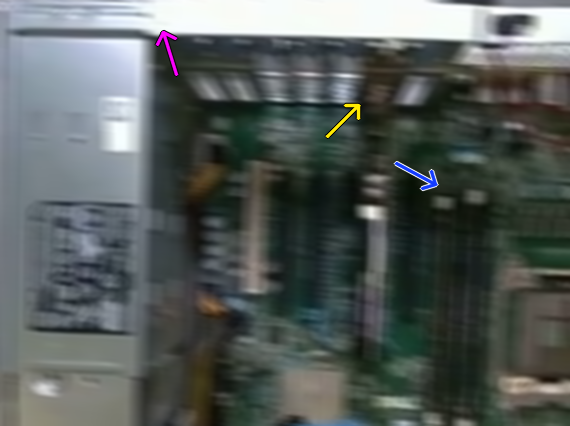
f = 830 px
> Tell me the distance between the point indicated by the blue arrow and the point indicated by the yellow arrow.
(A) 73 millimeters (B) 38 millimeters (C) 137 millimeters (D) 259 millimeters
A
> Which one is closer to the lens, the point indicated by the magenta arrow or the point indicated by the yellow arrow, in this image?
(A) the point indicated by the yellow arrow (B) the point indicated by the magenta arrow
B
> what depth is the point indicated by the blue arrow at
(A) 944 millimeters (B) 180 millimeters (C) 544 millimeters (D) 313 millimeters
C
